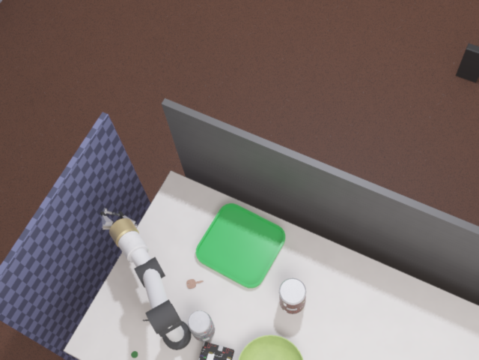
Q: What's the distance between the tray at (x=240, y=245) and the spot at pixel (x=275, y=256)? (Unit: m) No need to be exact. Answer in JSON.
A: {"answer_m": 0.1}
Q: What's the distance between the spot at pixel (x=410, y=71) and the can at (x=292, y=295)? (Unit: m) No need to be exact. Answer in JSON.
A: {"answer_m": 1.6}
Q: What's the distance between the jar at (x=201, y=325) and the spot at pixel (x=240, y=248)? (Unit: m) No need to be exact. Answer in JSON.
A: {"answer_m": 0.3}
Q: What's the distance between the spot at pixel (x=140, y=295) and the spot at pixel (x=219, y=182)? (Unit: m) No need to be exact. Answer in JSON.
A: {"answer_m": 0.5}
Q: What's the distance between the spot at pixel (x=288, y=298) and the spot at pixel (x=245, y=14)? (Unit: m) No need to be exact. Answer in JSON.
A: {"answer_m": 1.8}
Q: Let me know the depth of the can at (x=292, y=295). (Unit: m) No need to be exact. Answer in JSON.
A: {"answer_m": 1.8}
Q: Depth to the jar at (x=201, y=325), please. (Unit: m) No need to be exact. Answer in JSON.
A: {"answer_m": 1.8}
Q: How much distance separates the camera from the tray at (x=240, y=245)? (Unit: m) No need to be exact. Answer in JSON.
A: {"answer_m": 2.0}
